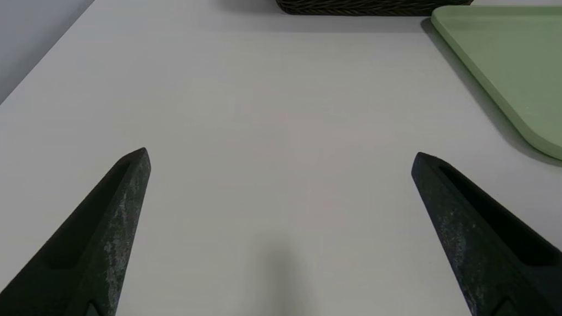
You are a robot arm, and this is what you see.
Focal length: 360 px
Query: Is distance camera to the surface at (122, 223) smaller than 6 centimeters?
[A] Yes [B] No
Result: [B] No
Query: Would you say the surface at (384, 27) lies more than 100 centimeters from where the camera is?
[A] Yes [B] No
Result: [B] No
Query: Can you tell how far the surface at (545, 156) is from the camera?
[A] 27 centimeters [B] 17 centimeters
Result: [A] 27 centimeters
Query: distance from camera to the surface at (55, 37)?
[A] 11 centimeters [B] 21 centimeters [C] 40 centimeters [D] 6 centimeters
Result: [C] 40 centimeters
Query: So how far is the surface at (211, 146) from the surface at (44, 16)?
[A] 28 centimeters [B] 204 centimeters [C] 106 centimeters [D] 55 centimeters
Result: [A] 28 centimeters
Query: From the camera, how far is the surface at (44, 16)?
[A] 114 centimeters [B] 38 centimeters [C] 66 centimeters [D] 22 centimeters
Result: [B] 38 centimeters
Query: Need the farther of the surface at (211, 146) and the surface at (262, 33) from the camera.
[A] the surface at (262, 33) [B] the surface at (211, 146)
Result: [A] the surface at (262, 33)
